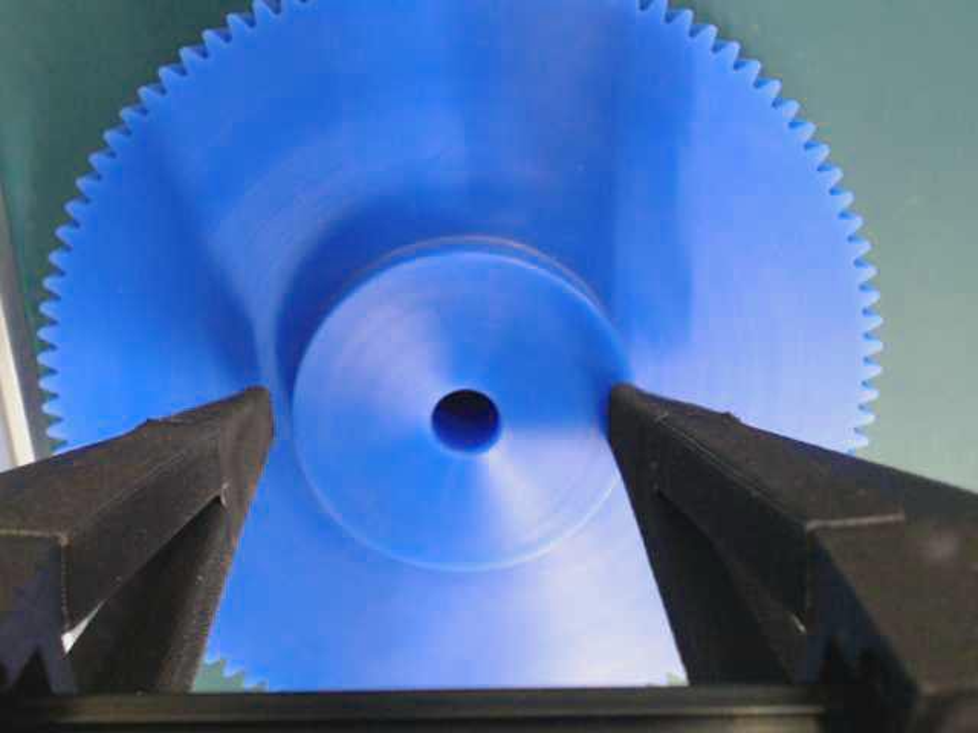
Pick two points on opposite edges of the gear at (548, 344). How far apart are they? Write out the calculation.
True span ≈ 16.9 cm
Edges: (54, 344), (877, 344)
Span in the image = 877 - 54 = 823 px
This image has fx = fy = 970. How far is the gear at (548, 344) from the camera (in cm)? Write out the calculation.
Depth = focal length · true span / span in the image = 970 · 16.9 / 823 = 19.9 cm
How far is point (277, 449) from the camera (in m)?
0.198
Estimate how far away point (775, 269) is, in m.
0.196
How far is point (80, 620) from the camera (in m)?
0.099
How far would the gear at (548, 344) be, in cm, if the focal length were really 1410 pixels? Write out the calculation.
Depth = focal length · true span / span in the image = 1410 · 16.9 / 823 = 29.0 cm
